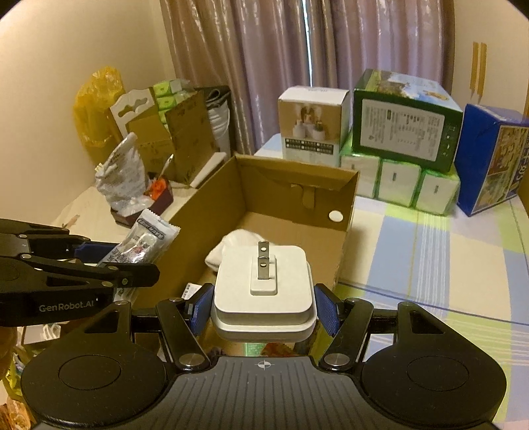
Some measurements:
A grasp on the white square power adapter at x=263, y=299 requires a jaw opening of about 0.05 m.
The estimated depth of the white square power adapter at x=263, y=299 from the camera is 0.12 m.
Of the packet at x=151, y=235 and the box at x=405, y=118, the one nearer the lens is the packet.
